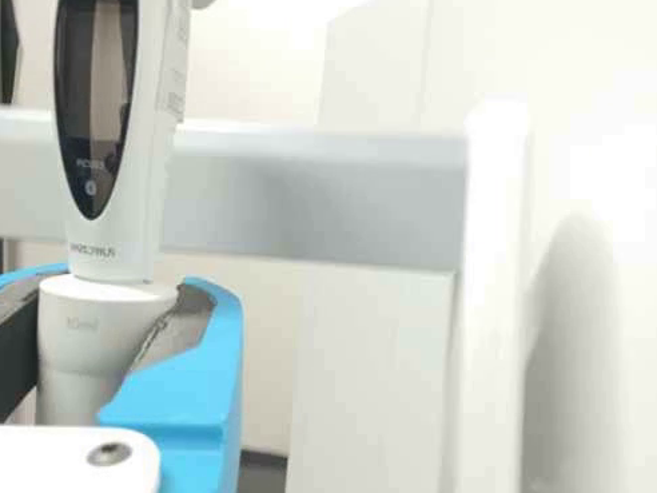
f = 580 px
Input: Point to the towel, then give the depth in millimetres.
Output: not visible
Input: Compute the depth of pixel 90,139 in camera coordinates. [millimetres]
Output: 104 millimeters
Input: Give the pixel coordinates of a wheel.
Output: no wheel in view
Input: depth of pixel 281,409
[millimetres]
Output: 1028 millimeters
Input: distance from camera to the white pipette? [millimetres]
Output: 109 millimeters
